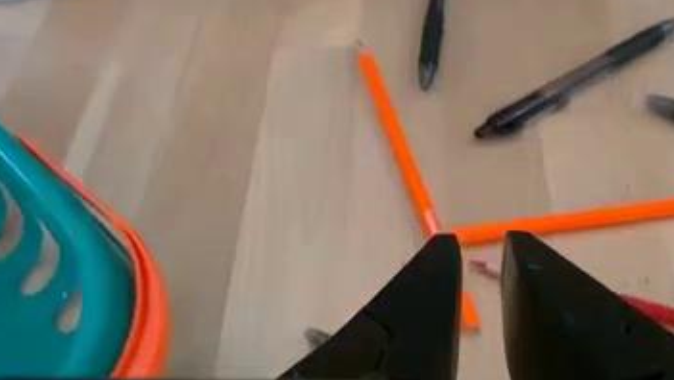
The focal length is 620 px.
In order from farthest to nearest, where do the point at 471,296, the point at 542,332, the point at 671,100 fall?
the point at 671,100 → the point at 471,296 → the point at 542,332

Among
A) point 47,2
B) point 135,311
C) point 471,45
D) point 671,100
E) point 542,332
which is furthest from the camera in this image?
point 47,2

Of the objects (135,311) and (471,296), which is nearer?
(135,311)

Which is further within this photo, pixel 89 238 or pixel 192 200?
pixel 192 200

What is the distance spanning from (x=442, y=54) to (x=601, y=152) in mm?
101

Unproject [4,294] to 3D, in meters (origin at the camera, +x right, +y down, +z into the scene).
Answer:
(-0.138, 0.043, 0.286)

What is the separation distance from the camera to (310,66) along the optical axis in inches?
13.36

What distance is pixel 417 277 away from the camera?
0.08 meters

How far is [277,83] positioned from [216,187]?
68 millimetres

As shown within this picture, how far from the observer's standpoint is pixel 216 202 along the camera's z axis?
298 millimetres

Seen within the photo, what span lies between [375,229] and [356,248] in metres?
0.01

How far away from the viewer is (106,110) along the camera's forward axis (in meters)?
0.34

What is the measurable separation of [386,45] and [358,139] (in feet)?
0.22

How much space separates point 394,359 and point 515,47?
298mm

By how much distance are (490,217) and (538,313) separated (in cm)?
20.0

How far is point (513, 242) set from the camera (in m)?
0.10

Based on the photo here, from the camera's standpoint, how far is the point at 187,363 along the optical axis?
25.8cm

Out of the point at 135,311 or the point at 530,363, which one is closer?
the point at 530,363

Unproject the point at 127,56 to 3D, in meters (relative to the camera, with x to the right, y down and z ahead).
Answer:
(-0.114, -0.075, 0.360)

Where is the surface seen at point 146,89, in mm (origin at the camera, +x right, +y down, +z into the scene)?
(-99, -54, 344)

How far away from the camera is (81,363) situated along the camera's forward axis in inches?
6.62

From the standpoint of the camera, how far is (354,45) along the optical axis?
0.34m

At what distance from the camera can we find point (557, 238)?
0.867 ft
